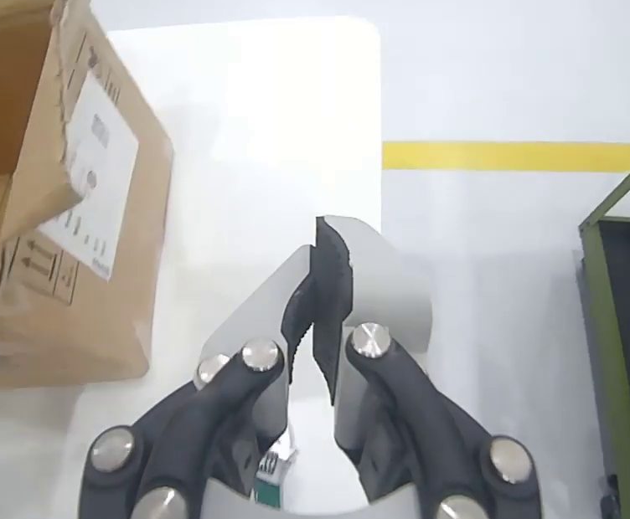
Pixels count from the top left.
What's the front-to-back distance from the surface at x=245, y=356 to the surface at x=224, y=25, relative to the camera? No need to be exact.
41 cm
What's the as-the-crow-flies distance from the surface at x=245, y=356 to the surface at x=597, y=447? No need to be exact.
97 cm
What's the length of the vector from the surface at x=245, y=459 to the surface at x=504, y=78? No need to be exact.
143 cm
Work out whether the surface at x=474, y=315 or the surface at x=504, y=78 is the more distant one.
the surface at x=504, y=78
Please tell me the depth of the surface at x=245, y=459 as seen from the camera. No need to be exact.
8 cm
Which object, the surface at x=64, y=396 or the surface at x=597, y=447, has more distance to the camera?
the surface at x=597, y=447
Q: distance between the surface at x=64, y=396 and the surface at x=474, y=315? No need to be exact.
82 cm
